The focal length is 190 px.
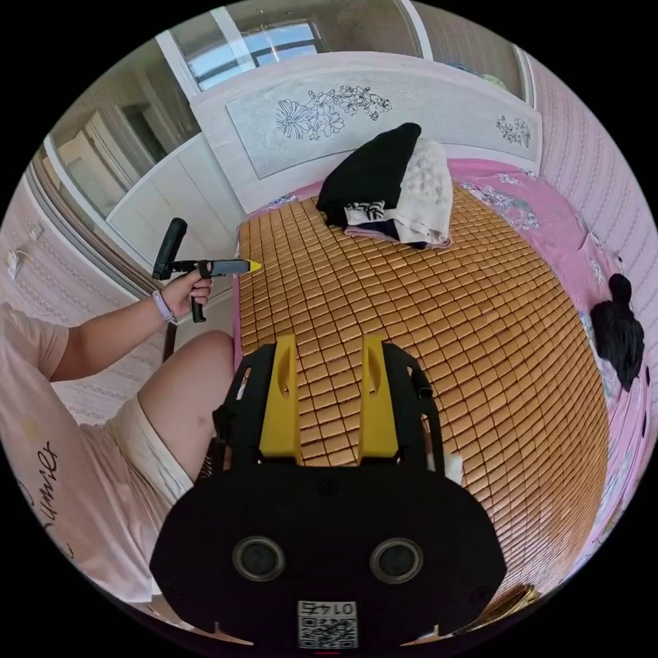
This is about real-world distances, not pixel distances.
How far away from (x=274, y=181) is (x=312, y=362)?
638 mm

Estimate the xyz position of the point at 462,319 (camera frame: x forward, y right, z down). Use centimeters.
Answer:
(29.6, 24.4, -3.1)

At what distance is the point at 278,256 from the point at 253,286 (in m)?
0.101

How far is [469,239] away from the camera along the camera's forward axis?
1.177 feet

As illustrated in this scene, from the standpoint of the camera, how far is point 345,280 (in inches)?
14.87

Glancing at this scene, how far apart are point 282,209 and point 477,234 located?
1.941ft

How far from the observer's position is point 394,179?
30.0 centimetres

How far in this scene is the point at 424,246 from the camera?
0.350 m

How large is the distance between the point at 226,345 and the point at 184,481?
287mm

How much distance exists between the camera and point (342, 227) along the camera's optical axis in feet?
1.406

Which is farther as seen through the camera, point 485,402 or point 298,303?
point 298,303

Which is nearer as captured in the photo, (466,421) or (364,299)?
(466,421)

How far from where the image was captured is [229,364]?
363mm

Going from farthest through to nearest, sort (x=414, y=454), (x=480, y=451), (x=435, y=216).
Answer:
(x=435, y=216)
(x=480, y=451)
(x=414, y=454)

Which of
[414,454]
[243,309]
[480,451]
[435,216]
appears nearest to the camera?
[414,454]

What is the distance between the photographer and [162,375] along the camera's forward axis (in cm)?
29.6

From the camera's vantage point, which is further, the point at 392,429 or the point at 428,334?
the point at 428,334

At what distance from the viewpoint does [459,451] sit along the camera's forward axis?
22.0 cm

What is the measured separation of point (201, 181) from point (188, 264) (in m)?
0.569

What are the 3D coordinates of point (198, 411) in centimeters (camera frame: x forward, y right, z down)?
(29.6, -23.8, 14.0)

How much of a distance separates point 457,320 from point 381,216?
24.5 centimetres

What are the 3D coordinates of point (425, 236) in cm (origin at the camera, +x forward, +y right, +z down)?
(32.0, 19.3, -19.4)

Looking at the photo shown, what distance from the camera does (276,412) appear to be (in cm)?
7.1
